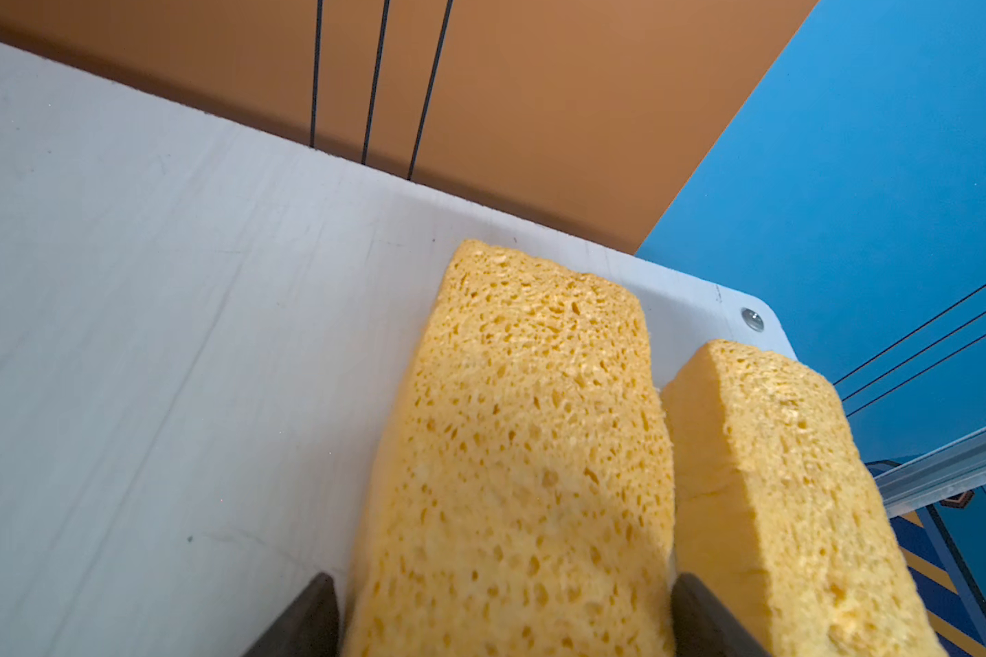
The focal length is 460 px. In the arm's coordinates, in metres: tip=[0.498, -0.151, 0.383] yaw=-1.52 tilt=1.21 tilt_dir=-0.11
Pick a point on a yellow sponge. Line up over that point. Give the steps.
Yellow sponge: pixel (785, 531)
Where the gripper would land: (501, 606)
Gap right in the image: about 0.070 m
Gap up in the image: about 0.017 m
Image right, in the arm's axes = (cos(yaw), sin(yaw)) = (cos(-1.52), sin(-1.52)) = (0.051, -0.999)
Image up, in the arm's axes = (-sin(yaw), cos(yaw)) = (0.999, 0.051)
Move = gap right * image right + gap up * image up = 0.070 * (0.051, -0.999) + 0.017 * (0.999, 0.051) = (0.021, -0.069) m
New position = tip + move = (0.498, -0.151) + (0.021, -0.069) = (0.519, -0.220) m
Length of the move = sqrt(0.021^2 + (-0.069)^2) = 0.072 m
Already lined up (within 0.02 m)? 0.072 >= 0.02, so no
